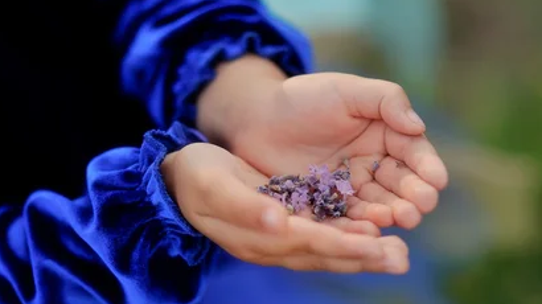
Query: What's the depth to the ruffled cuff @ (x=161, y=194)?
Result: ~0.478 meters
